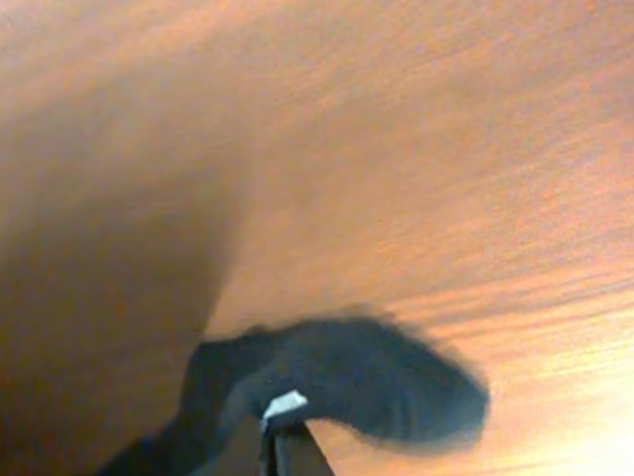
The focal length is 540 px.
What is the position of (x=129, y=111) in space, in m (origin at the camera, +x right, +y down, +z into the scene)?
(-0.151, -0.102, 0.418)

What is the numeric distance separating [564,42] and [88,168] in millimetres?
350

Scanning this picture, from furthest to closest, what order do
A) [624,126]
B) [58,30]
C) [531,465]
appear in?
[58,30]
[624,126]
[531,465]

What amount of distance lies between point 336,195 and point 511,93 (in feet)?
0.416

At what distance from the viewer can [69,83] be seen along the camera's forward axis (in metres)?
0.441

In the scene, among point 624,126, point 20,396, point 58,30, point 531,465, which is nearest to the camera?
point 531,465

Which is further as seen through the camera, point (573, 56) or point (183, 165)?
point (183, 165)

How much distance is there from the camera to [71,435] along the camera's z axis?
360mm

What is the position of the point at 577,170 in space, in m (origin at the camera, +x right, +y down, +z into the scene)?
(0.153, -0.040, 0.331)

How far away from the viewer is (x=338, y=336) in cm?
33.5

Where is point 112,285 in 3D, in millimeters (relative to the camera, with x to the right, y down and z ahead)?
(-151, 35, 383)

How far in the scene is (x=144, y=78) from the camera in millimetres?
423

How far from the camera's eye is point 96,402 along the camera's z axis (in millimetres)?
363

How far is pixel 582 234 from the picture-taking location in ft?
1.054

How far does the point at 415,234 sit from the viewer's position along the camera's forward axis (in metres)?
0.343

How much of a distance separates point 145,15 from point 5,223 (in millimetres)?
209

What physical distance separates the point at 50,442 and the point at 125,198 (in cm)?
18.6

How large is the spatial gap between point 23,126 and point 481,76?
1.209 ft

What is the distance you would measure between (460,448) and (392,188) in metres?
0.161

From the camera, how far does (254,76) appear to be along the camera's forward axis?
39.9 centimetres

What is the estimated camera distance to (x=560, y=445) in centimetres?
29.7

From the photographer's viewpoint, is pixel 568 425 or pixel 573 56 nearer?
pixel 568 425

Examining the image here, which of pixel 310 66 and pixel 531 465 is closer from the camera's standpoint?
pixel 531 465
